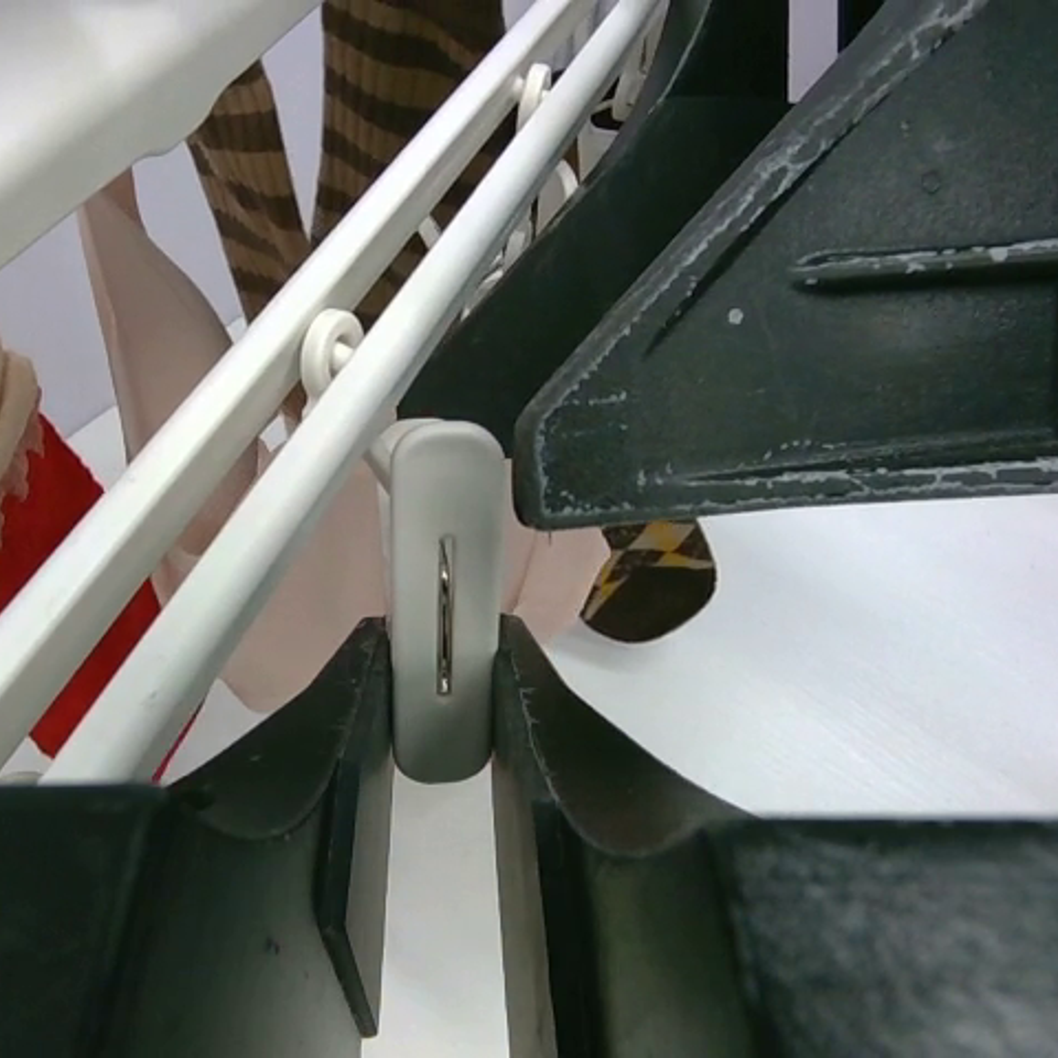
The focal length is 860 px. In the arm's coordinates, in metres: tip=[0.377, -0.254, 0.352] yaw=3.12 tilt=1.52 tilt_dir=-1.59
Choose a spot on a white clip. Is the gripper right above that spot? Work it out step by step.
White clip: at (441, 472)
Spot straight below the gripper: (442, 641)
Offset right in the image: about 0.001 m
Offset up in the image: about -0.001 m
Image right, in the arm's axes = (cos(yaw), sin(yaw)) = (cos(3.12), sin(3.12)) = (-1.000, 0.022)
Image up, in the arm's axes = (-sin(yaw), cos(yaw)) = (-0.022, -1.000)
Move = offset right * image right + offset up * image up = 0.001 * (-1.000, 0.022) + (-0.001) * (-0.022, -1.000) = (-0.001, 0.001) m
New position = tip + move = (0.377, -0.254) + (-0.001, 0.001) = (0.376, -0.253) m
Distance to move = sqrt((-0.001)^2 + 0.001^2) = 0.001 m
Lined up (within 0.02 m)? 0.001 < 0.02, so yes
